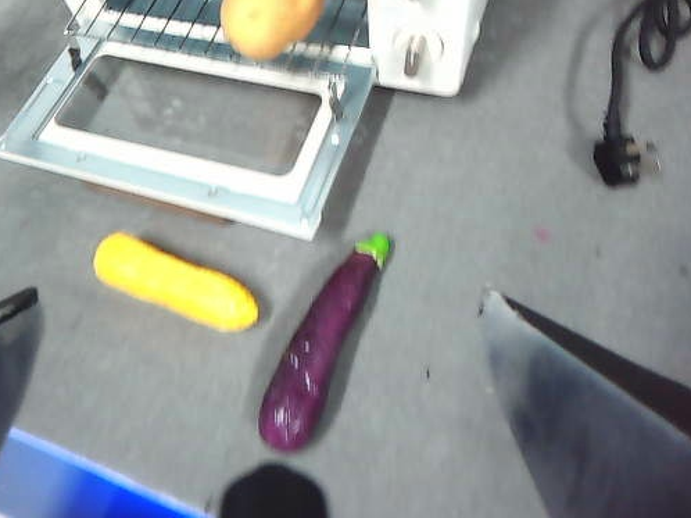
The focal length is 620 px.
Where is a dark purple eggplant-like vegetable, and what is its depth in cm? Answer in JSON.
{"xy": [294, 400], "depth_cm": 38.0}
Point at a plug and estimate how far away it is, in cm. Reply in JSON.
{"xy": [620, 160], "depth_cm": 44.1}
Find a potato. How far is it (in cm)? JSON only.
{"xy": [272, 3], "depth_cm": 44.3}
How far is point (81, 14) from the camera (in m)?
0.595
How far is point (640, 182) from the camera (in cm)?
45.9
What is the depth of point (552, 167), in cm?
47.7
